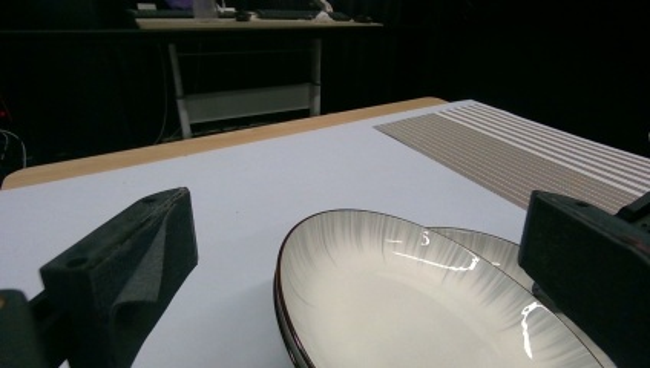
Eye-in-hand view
### What's the 3D distance the spot at (209, 83) to the spot at (298, 37), in inches? Return JSON.
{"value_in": 25.0}

### What depth would a depth sensor at the camera report for the spot at (298, 37), in inches? Return JSON.
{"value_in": 45.1}

### Tell me whether the spot at (160, 98) is closer to the camera than the spot at (397, 151). Return JSON.
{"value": false}

### At what distance from the camera does the spot at (407, 341) appear, in inches? Return JSON.
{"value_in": 8.6}

### Is the spot at (446, 137) nearer to the camera than the spot at (209, 83), or the other way round? Return JSON.
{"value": "spot at (446, 137)"}

